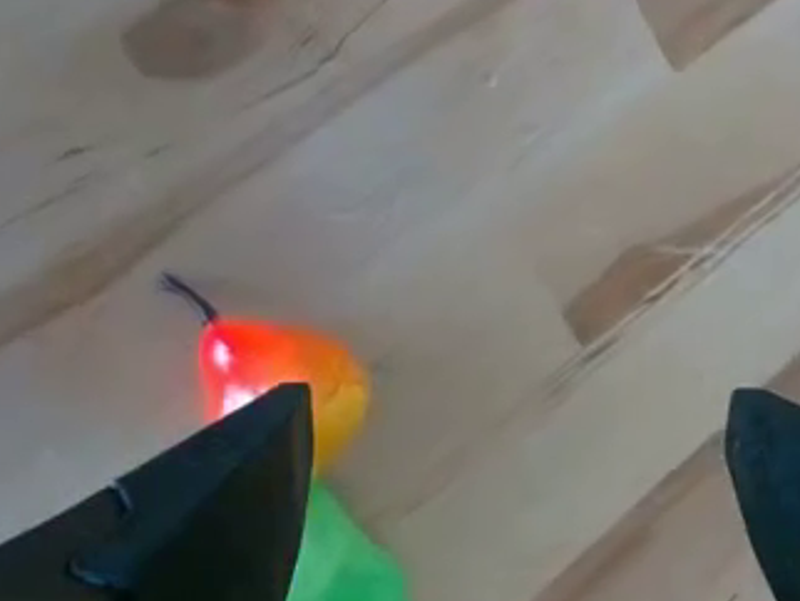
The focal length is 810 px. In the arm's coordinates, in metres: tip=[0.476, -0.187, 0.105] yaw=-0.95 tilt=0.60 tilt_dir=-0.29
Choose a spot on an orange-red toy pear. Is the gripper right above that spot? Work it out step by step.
Orange-red toy pear: pixel (257, 353)
Where the gripper would land: (360, 386)
Error right in the picture ~ -0.019 m
Error up in the picture ~ 0.006 m
Picture right, in the arm's axes = (cos(yaw), sin(yaw)) = (cos(-0.95), sin(-0.95)) = (0.582, -0.813)
Picture up, in the arm's axes = (-sin(yaw), cos(yaw)) = (0.813, 0.582)
Move = error right * picture right + error up * picture up = -0.019 * (0.582, -0.813) + 0.006 * (0.813, 0.582) = (-0.006, 0.019) m
New position = tip + move = (0.476, -0.187) + (-0.006, 0.019) = (0.470, -0.168) m
Distance to move = sqrt((-0.006)**2 + 0.019**2) = 0.01992 m
Lined up (within 0.02 m)? 0.01992 < 0.02, so yes
